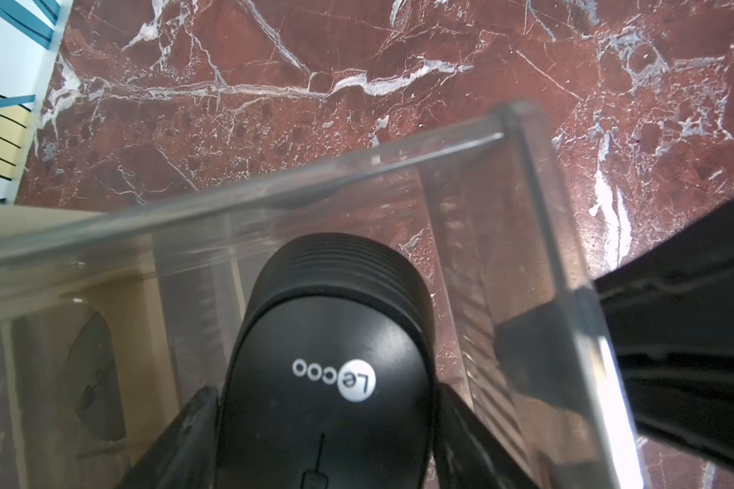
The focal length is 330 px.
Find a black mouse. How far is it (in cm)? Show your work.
Pixel: (325, 326)
Edges: (228, 369), (434, 371)
Span in pixels = sqrt((434 - 228)^2 + (371 - 369)^2) = 206 px
Actual span: about 5.4 cm
Depth = focal length * actual span / span in pixels = 330 * 5.4 / 206 = 8.7 cm
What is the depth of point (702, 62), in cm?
23.7
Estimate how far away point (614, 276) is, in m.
0.07
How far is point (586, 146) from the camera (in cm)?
24.7
